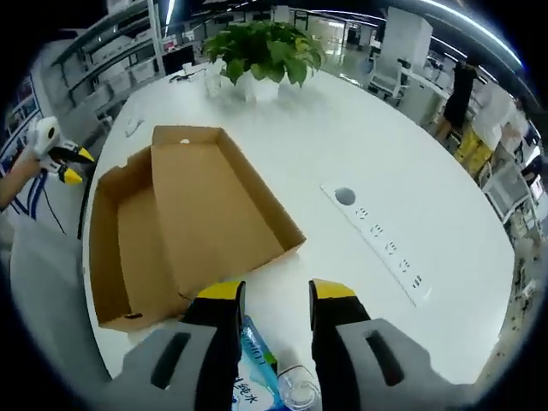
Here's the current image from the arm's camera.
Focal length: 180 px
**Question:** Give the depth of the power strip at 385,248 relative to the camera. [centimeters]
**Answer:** About 25.6 centimeters from the camera.

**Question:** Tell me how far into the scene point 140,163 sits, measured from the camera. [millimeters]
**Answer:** Somewhere near 289 millimeters.

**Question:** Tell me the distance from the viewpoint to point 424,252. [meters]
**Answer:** The camera is 0.244 meters from point 424,252.

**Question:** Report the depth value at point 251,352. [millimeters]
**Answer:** Somewhere near 153 millimeters.

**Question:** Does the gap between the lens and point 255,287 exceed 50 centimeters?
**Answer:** nope

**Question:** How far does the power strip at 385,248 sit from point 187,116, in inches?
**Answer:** I get 26.3 inches.

